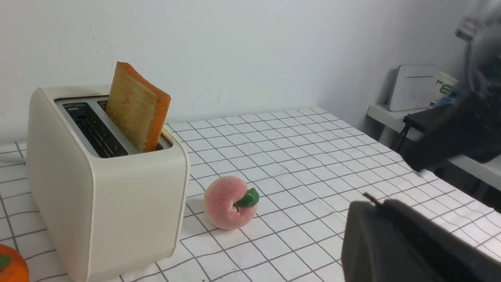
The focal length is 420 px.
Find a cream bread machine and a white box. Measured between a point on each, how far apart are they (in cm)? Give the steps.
Cream bread machine: pixel (108, 203), depth ≈ 41.7 cm
White box: pixel (411, 86), depth ≈ 132.0 cm
Difference in the image plane ≈ 75.4 cm
Depth difference = 132.0 - 41.7 = 90.3 cm
Straight-line distance = sqrt(difference in the image plane^2 + depth difference^2) = sqrt(75.4^2 + 90.3^2) = 117.6 cm
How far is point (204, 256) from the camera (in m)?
0.55
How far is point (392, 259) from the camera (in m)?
0.09
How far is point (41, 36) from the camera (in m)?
0.66
